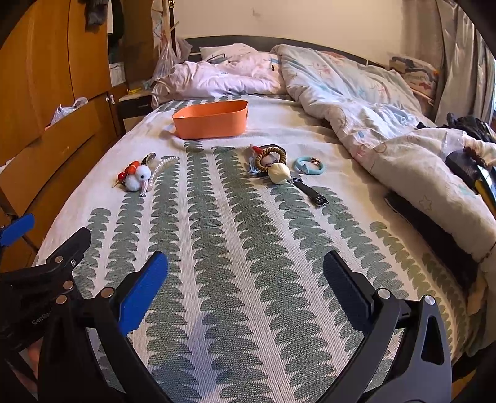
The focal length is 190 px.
breadth of the white plush charm at column 279, row 174:
0.033 m
the white plush charm at column 279, row 174 depth estimate:
0.285 m
measured depth of the black watch strap:
0.274 m
the black watch strap at column 317, row 199 → the white plush charm at column 279, row 174 length:
0.069 m
